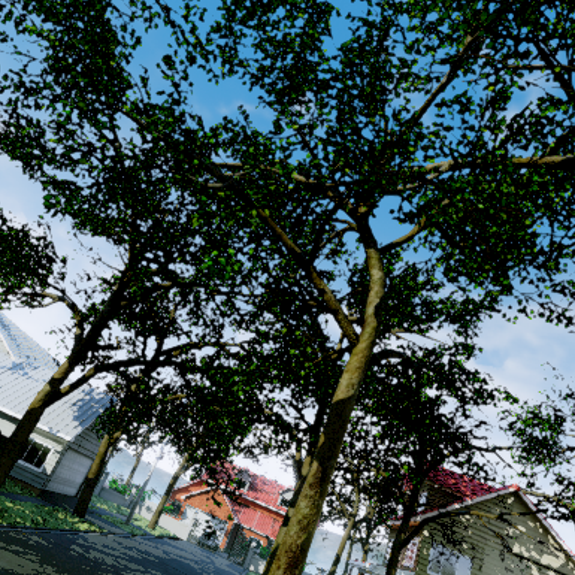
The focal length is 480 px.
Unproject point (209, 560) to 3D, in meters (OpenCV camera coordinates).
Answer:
(-5.90, 20.26, 36.28)

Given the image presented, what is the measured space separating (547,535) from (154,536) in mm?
25842

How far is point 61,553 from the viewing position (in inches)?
603

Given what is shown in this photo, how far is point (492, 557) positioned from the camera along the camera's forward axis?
971 inches

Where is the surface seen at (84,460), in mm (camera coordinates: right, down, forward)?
(-13049, 10979, 30447)

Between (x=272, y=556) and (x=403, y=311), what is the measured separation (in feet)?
47.1

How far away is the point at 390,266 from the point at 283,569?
57.1 ft

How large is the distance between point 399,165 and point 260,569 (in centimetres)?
4503

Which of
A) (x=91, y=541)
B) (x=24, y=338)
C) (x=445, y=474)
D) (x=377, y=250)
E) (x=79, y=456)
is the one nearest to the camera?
(x=377, y=250)

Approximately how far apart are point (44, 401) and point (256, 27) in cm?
1474

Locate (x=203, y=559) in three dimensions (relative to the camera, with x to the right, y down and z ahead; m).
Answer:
(-6.17, 19.60, 35.26)

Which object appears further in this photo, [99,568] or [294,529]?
[99,568]

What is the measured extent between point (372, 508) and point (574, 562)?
32002 millimetres

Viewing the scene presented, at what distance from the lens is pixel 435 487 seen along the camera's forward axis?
2647 centimetres

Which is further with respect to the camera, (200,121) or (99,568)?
(99,568)

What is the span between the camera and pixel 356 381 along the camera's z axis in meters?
13.1

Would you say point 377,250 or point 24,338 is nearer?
point 377,250

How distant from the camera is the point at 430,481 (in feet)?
86.8

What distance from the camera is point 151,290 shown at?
20247 millimetres

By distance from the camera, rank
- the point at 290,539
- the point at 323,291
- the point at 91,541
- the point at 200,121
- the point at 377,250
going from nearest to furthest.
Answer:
the point at 290,539, the point at 200,121, the point at 323,291, the point at 377,250, the point at 91,541

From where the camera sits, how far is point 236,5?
1375cm

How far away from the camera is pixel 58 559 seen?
1429 centimetres

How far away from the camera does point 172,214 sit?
1512cm
